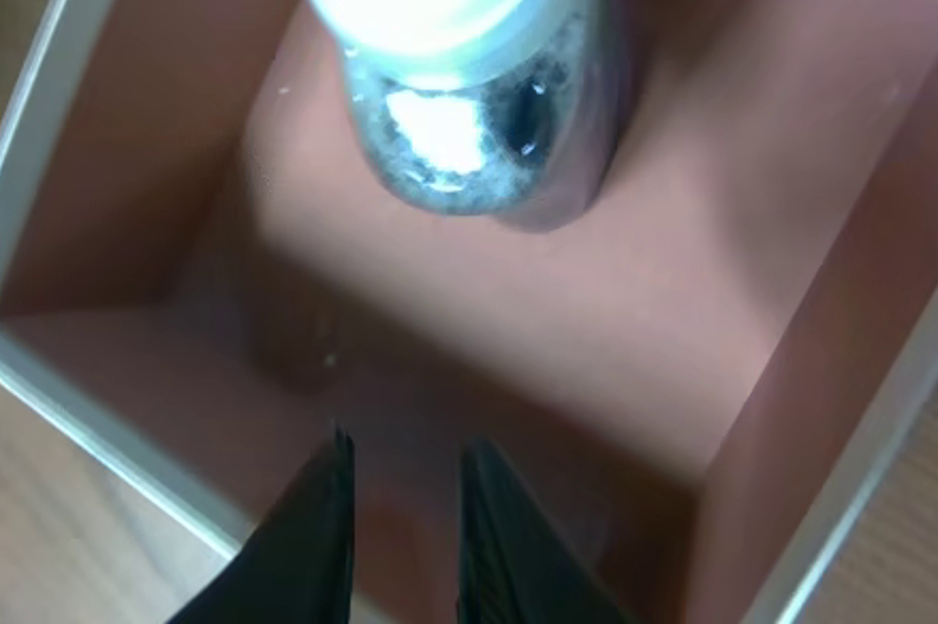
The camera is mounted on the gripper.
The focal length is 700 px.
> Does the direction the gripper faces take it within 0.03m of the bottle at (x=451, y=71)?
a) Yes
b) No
b) No
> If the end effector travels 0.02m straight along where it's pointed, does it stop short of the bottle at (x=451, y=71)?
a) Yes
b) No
a) Yes
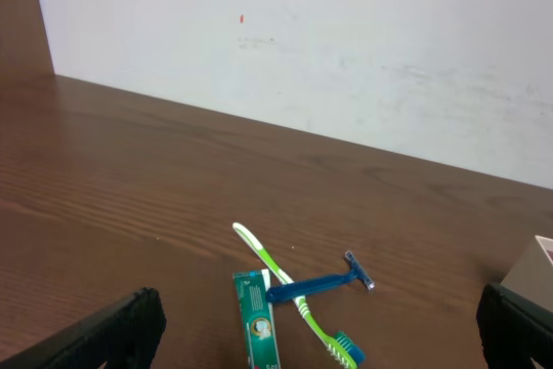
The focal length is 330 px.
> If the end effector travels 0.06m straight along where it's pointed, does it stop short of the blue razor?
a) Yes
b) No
a) Yes
